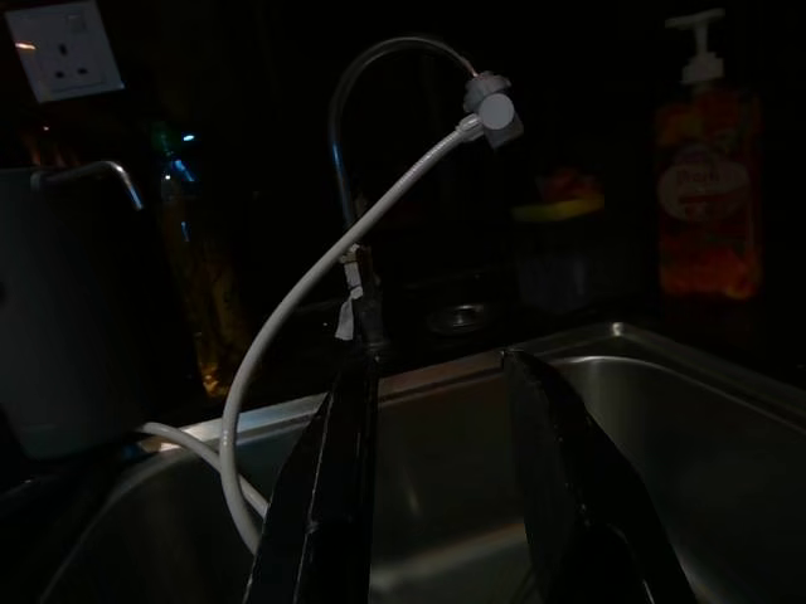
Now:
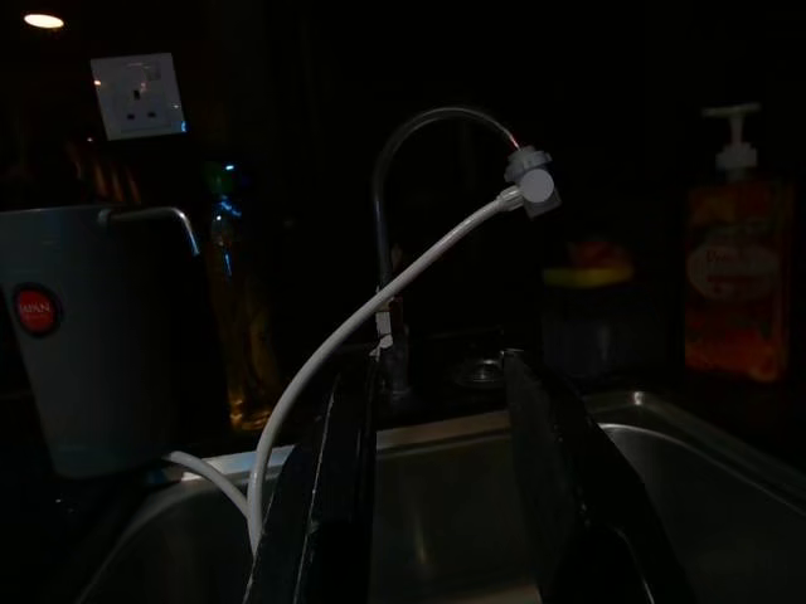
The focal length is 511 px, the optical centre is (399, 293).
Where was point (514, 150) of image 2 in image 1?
[471, 77]
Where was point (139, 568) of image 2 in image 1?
[120, 540]
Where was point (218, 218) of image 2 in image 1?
[167, 177]
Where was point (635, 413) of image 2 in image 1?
[615, 344]
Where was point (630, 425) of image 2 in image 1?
[610, 356]
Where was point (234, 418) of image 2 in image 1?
[208, 385]
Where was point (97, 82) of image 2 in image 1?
[16, 38]
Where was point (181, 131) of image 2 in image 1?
[119, 88]
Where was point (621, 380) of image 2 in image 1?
[599, 313]
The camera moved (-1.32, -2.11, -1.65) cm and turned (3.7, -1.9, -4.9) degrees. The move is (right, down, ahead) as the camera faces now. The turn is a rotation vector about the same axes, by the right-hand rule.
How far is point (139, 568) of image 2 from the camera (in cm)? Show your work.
Same point in image 1: (120, 540)
Lens distortion: small
Corrected for the turn = (120, 540) rotated by (-3.7, 1.9, 4.9) degrees = (111, 552)
Parallax in x = 111 − 139 = -28 px
Pixels from centre = 111 − 399 = -288 px
Depth = (focal length × move right − pixels from centre × move ahead) / parallax = (511 × (-1.32) − (-288) × (-1.65)) / (-28) = (-674.52 − 475.2) / (-28) = -1149.72 / (-28) = 41.1 cm
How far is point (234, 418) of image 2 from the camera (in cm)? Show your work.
Same point in image 1: (208, 385)
Lens distortion: small
Corrected for the turn = (208, 385) rotated by (-3.7, 1.9, 4.9) degrees = (216, 402)
Parallax in x = 216 − 234 = -18 px
Pixels from centre = 216 − 399 = -183 px
Depth = (focal length × move right − pixels from centre × move ahead) / parallax = (511 × (-1.32) − (-183) × (-1.65)) / (-18) = (-674.52 − 301.95) / (-18) = -976.47 / (-18) = 54.2 cm
